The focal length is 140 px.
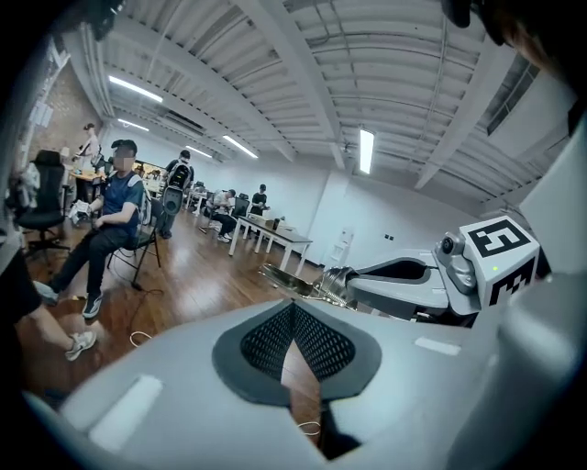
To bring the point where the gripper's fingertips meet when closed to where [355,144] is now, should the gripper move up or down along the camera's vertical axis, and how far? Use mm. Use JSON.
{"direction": "up", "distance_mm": 2027}

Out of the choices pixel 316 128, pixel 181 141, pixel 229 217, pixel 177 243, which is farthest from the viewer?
pixel 181 141

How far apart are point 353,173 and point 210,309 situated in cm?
408.6

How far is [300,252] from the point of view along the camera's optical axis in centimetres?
397.0

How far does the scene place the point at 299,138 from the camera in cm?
319.6

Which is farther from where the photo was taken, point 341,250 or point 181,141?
point 181,141

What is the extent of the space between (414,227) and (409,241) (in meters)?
0.37

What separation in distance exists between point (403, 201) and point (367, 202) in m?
0.91

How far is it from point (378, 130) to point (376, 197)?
5.424 ft

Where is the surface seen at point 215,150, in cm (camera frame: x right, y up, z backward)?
(-301.5, 324.2, -450.3)

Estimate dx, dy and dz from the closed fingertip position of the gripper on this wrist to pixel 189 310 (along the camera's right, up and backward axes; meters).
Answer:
(-0.941, -0.645, -0.862)

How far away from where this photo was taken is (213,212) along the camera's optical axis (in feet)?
9.88

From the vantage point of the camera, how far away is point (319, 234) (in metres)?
3.60

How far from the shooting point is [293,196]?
13.764 feet

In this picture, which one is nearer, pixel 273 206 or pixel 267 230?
pixel 267 230

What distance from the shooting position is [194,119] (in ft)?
8.77

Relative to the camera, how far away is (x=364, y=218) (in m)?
3.27

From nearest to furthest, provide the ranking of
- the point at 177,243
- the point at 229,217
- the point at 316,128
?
1. the point at 177,243
2. the point at 316,128
3. the point at 229,217

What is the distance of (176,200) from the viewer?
1697 mm

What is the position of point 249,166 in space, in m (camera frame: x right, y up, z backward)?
(-1.783, 2.678, -5.105)

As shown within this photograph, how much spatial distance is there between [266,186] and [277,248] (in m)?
2.23

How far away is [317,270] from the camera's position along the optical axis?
3388 millimetres

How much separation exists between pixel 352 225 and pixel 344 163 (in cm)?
159.0

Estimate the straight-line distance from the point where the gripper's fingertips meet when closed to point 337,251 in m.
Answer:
3.33

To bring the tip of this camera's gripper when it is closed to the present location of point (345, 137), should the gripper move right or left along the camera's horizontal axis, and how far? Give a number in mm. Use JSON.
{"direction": "right", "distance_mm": 1098}

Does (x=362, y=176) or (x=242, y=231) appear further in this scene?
(x=242, y=231)

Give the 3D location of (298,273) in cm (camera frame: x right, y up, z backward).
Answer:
(9.8, -76.8, -259.1)
